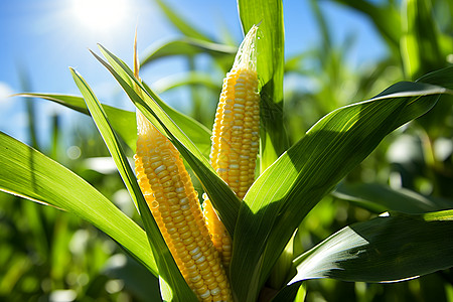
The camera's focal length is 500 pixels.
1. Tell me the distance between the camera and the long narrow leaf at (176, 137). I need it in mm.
The distance between the lens and the long narrow leaf at (176, 137) is 368 mm.
